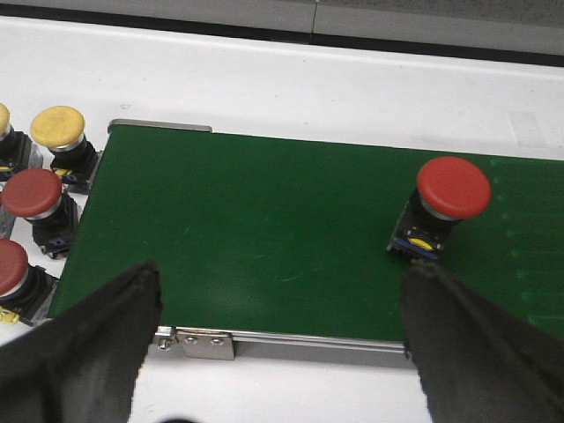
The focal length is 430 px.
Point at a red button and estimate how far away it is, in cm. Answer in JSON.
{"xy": [453, 185], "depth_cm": 24.3}
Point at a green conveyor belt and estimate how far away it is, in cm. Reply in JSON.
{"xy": [265, 233], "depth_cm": 29.1}
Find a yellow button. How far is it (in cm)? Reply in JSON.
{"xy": [57, 127], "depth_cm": 32.0}
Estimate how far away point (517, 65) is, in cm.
49.1
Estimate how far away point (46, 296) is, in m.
0.307
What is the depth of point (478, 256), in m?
0.290
